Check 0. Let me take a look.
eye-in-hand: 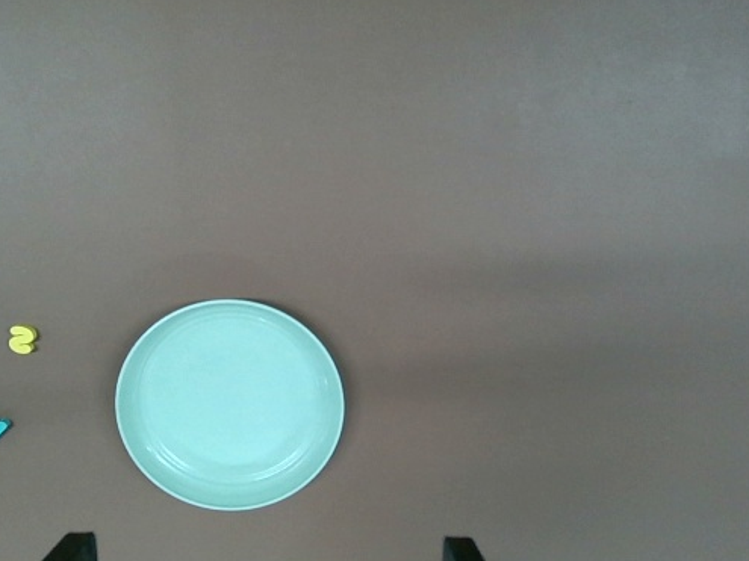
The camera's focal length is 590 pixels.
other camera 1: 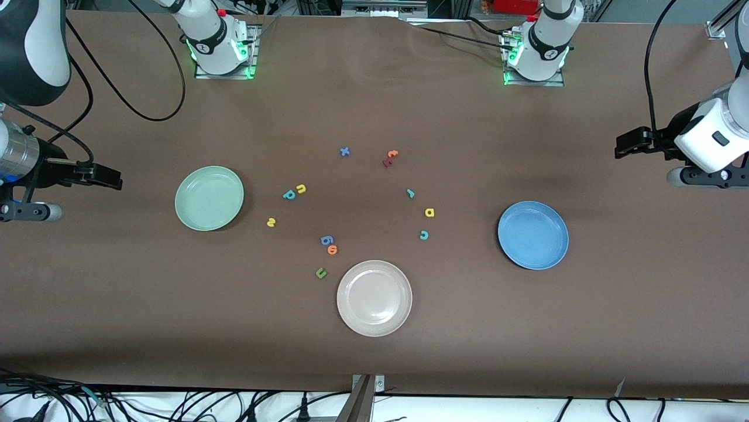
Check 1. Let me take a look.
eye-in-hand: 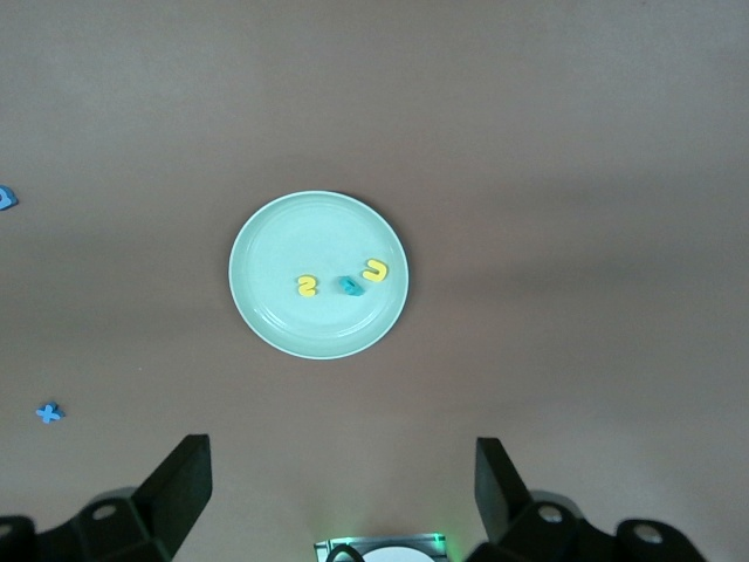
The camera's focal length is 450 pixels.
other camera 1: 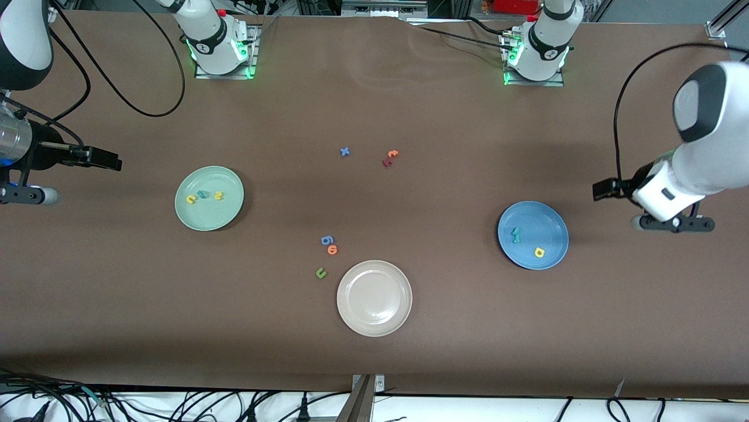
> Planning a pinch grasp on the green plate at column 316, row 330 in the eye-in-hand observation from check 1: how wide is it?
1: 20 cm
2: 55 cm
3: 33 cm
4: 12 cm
1
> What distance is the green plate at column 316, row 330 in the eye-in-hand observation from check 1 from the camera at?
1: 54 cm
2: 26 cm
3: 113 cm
1
